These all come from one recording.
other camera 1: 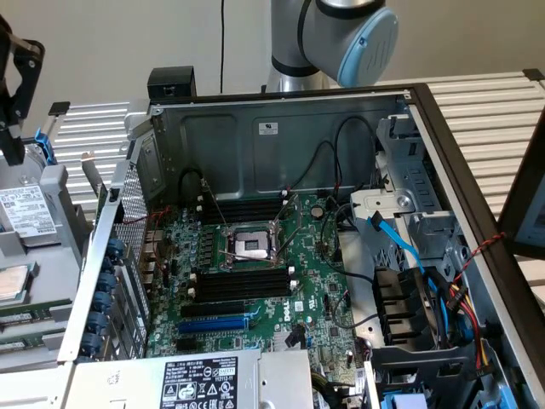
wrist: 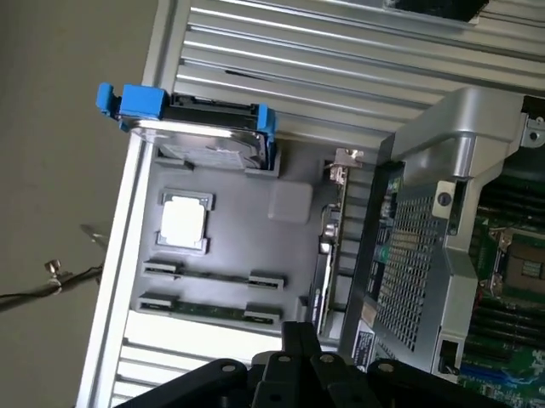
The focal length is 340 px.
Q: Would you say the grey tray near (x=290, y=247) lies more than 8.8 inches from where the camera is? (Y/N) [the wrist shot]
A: Y
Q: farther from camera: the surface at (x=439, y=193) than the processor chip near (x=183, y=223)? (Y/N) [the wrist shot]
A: N
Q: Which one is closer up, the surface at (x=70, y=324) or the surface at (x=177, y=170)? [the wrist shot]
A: It's the surface at (x=177, y=170).
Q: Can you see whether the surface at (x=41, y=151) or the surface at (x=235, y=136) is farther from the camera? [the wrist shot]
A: Looks like the surface at (x=41, y=151).
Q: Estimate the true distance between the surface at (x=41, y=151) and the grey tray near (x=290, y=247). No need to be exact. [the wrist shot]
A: Looks like 50 inches.
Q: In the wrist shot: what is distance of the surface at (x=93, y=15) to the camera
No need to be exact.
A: I'd estimate 50 inches.
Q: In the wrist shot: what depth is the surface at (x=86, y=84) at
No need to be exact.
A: It's 49 inches away.
